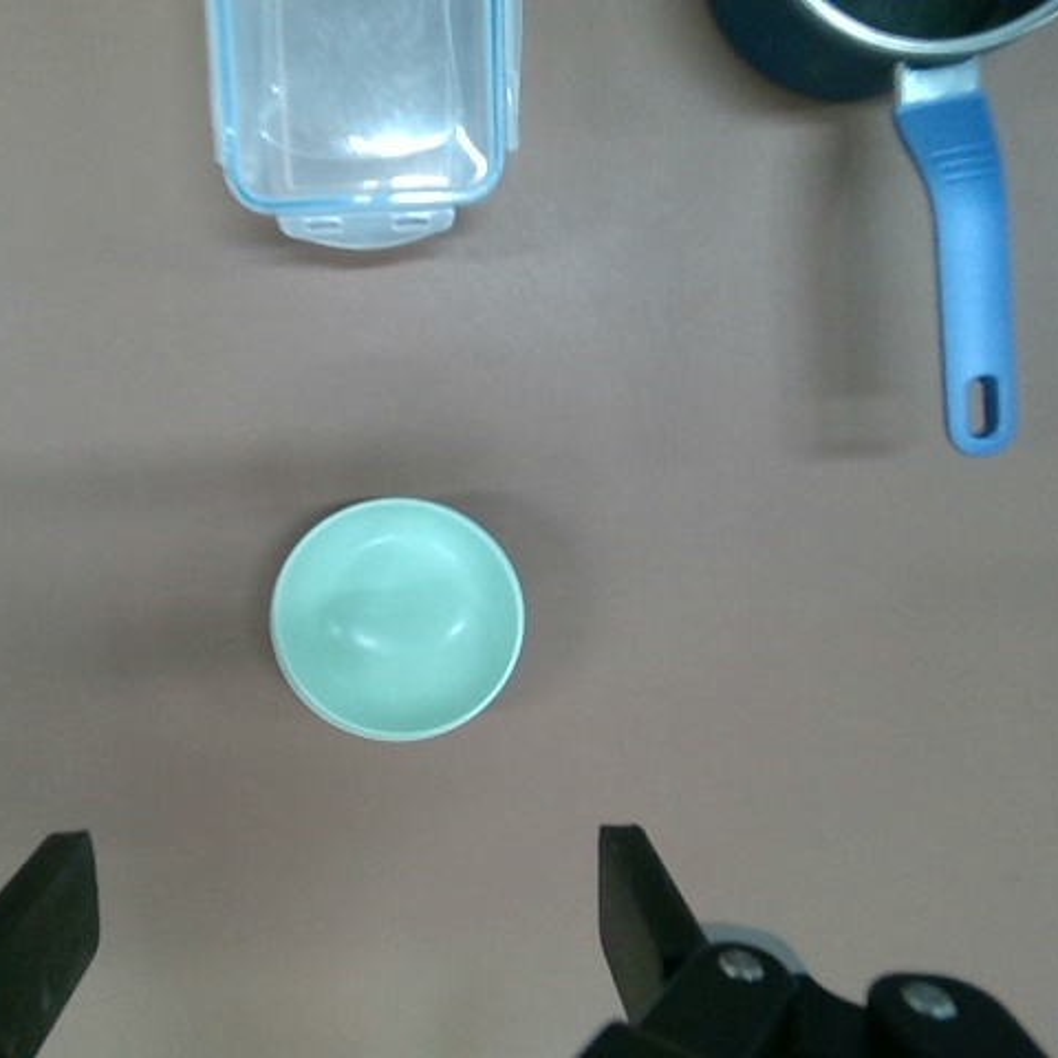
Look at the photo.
**Question:** What 3D move in camera directions (left/right, up/down, forward/back) takes the blue handle at x=944, y=131 to the position of the green bowl at x=395, y=600?
**Answer:** Left: 244 millimetres / down: 217 millimetres / forward: 123 millimetres

**Question:** Do you think the green bowl at x=395, y=600 is narrow enough for the gripper fingers if they open to 200 millimetres? True or false?
**Answer:** True

